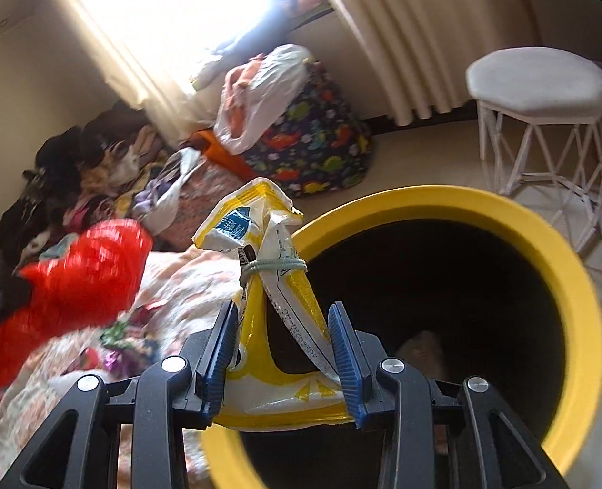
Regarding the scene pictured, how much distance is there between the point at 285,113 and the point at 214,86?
0.831m

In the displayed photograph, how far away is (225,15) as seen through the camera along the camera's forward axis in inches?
54.71

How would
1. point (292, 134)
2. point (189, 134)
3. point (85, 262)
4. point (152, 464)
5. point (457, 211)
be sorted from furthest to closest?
1. point (189, 134)
2. point (292, 134)
3. point (457, 211)
4. point (85, 262)
5. point (152, 464)

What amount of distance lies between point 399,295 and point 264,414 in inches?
8.94

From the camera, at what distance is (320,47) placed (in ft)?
3.451

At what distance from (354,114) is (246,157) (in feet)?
1.639

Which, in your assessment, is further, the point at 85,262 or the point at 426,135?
the point at 426,135

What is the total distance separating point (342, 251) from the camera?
0.847 ft

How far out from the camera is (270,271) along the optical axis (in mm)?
114

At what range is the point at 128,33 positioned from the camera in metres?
1.123

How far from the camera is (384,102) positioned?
114.3 cm

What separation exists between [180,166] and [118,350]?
51.26 inches

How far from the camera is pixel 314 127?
39.56 inches

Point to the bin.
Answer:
[566,268]

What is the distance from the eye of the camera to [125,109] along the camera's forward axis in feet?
5.208

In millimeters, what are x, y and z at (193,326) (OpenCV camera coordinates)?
(-112, 87, 284)

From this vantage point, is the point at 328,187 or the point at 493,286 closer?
the point at 493,286

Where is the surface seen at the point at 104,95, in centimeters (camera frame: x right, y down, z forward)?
(-171.8, -131.5, 189.6)
